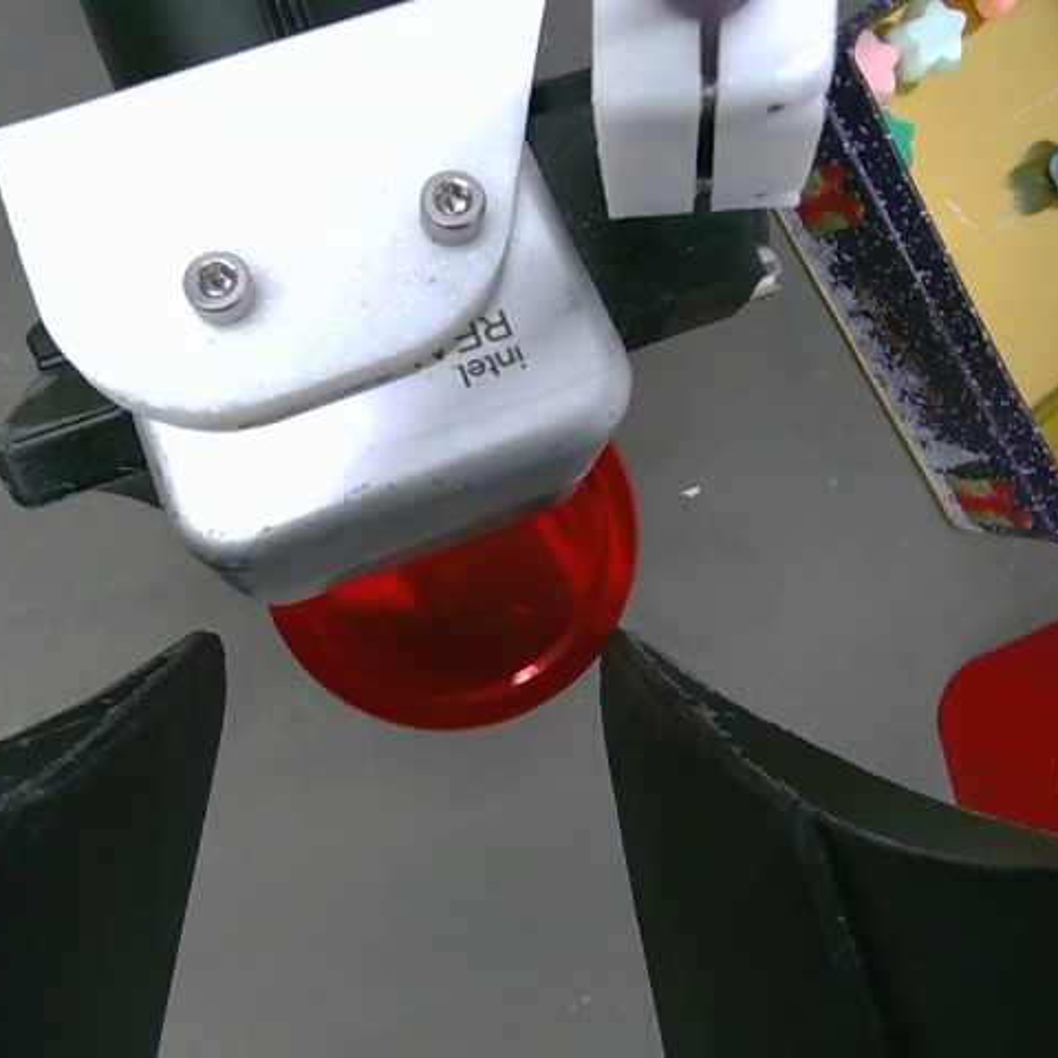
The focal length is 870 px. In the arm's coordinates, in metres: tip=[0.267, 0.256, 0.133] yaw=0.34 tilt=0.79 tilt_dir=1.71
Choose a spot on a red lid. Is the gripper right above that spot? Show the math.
Red lid: pixel (463, 638)
Going straight down, the gripper lands at: (410, 653)
Offset right in the image ≈ 0.008 m
Offset up in the image ≈ 0.004 m
Image right, in the arm's axes = (cos(yaw), sin(yaw)) = (cos(0.34), sin(0.34)) = (0.943, 0.333)
Image up, in the arm's axes = (-sin(yaw), cos(yaw)) = (-0.333, 0.943)
Move = offset right · image right + offset up · image up = 0.008 · (0.943, 0.333) + 0.004 · (-0.333, 0.943) = (0.006, 0.006) m
Goal = tip + move = (0.267, 0.256) + (0.006, 0.006) = (0.273, 0.262) m
Length of the move = √(0.006² + 0.006²) = 0.008 m
Lined up (within 0.02 m)? 0.008 < 0.02, so yes
